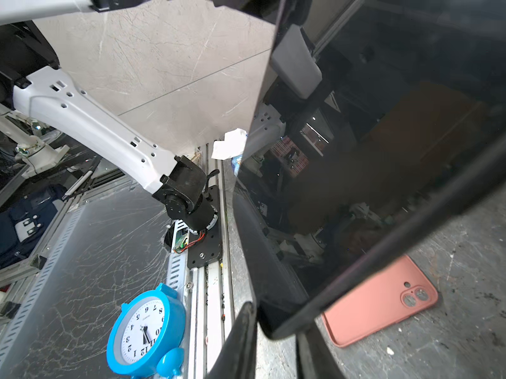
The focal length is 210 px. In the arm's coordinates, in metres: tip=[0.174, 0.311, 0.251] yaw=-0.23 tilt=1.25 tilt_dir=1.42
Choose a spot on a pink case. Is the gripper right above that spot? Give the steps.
Pink case: pixel (390, 296)
Going straight down, the gripper lands at: (326, 376)
Gap right in the image ≈ 0.099 m
Gap up in the image ≈ 0.077 m
Image right, in the arm's axes = (cos(yaw), sin(yaw)) = (cos(-0.23), sin(-0.23)) = (0.974, -0.228)
Image up, in the arm's axes = (-sin(yaw), cos(yaw)) = (0.228, 0.974)
Move = gap right * image right + gap up * image up = 0.099 * (0.974, -0.228) + 0.077 * (0.228, 0.974) = (0.114, 0.052) m
Goal = tip + move = (0.174, 0.311) + (0.114, 0.052) = (0.288, 0.363) m
Length of the move = sqrt(0.114^2 + 0.052^2) = 0.125 m
Lined up (within 0.02 m)? 0.125 >= 0.02, so no
